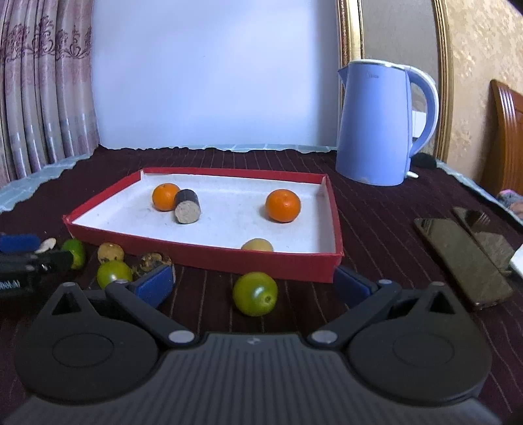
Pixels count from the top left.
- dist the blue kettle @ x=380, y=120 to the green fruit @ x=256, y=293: 37.5 cm
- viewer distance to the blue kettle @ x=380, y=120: 37.3 cm
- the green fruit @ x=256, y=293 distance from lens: 16.6 cm
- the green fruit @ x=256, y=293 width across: 3.3 cm
